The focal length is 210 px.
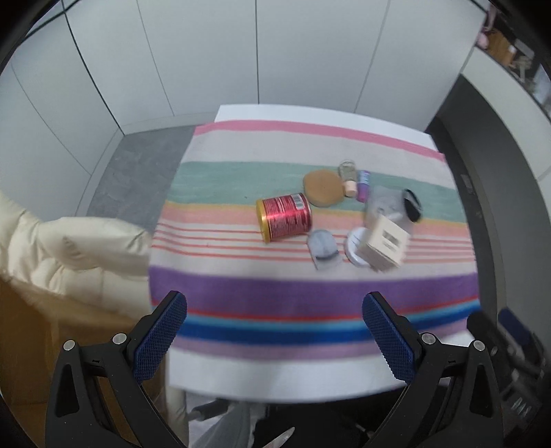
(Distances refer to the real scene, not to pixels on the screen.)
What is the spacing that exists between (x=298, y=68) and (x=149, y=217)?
90.7cm

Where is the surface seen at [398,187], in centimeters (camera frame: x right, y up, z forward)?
(23.4, 8.4, 34.1)

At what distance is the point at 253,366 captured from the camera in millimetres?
235

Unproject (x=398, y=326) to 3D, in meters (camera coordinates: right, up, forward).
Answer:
(0.054, -0.041, 0.074)

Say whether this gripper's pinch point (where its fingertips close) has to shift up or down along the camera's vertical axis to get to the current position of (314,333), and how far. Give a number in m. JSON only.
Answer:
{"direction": "down", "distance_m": 0.097}

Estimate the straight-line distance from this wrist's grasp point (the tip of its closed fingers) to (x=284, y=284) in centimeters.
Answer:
15.0

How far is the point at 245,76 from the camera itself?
73.9cm

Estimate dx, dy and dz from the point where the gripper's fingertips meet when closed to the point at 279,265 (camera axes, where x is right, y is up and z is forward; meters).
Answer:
(0.008, -0.009, 0.155)

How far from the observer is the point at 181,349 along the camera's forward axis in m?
0.237

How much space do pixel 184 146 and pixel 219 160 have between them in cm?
77.2

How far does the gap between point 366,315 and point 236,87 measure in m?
1.019

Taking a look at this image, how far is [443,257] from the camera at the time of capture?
0.292 m

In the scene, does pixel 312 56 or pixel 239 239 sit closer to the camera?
pixel 239 239

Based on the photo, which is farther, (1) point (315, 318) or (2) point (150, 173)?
(2) point (150, 173)

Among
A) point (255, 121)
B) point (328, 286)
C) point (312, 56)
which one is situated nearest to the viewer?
point (328, 286)

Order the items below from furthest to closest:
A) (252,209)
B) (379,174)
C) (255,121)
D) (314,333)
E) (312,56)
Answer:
(312,56) → (255,121) → (379,174) → (252,209) → (314,333)

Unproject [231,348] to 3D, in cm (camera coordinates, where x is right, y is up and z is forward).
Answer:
(-5.5, -15.1, 24.2)

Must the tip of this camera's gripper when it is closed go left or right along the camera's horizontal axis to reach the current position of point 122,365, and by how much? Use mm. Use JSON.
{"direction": "left", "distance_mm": 53}

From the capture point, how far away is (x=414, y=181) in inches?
13.75

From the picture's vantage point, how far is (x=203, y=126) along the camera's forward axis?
38.9cm

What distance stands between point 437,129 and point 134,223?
2064mm

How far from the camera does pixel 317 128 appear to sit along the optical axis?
1.268ft

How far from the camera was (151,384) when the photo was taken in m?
0.216

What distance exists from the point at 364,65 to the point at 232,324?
3.253ft

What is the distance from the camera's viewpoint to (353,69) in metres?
0.648

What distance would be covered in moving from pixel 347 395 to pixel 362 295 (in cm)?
15.1

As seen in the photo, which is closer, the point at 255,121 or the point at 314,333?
the point at 314,333
